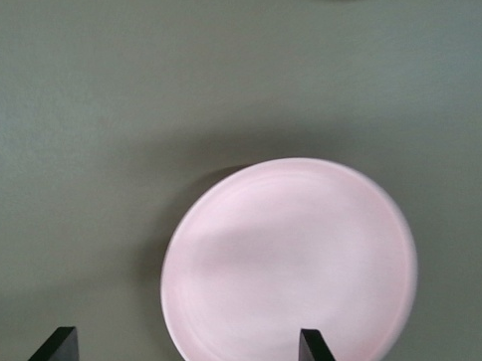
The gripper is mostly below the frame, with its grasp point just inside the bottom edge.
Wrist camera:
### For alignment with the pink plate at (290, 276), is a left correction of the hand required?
No

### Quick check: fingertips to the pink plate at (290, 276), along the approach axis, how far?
About 16.3 cm

